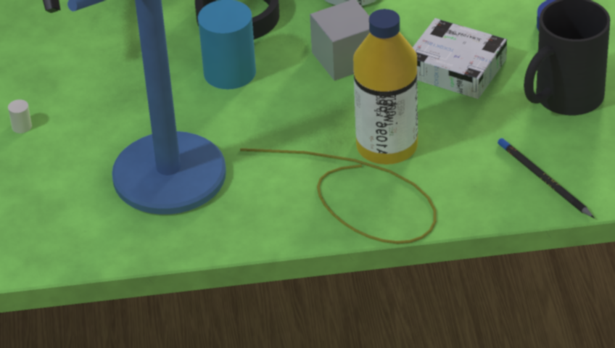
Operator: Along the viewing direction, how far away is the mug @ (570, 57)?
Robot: 2.02m
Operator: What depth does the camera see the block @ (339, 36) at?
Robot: 2.10m
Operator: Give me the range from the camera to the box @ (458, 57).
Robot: 2.10m
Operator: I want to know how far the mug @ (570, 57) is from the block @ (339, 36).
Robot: 0.25m
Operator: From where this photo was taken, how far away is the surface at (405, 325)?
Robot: 3.15m
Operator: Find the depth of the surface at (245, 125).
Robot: 2.08m
